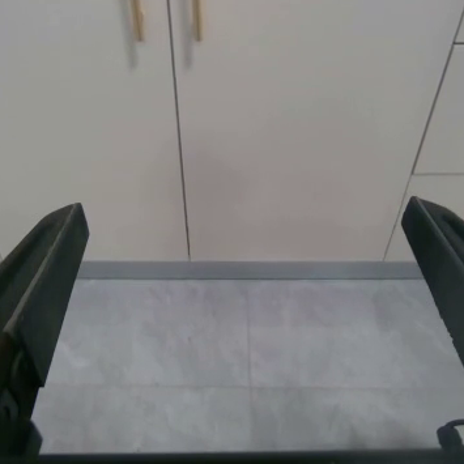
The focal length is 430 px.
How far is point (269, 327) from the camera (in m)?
0.92
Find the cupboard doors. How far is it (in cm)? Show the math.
Pixel: (307, 124)
Edge pixels: (181, 126), (424, 126)
Apparent size = 424 − 181 = 243 px
Physical size ≈ 40.3 cm
Depth = focal length × physical size ÷ apparent size = 430 × 40.3 ÷ 243 = 71.3 cm
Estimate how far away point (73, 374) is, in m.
0.83
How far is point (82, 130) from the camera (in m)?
0.71
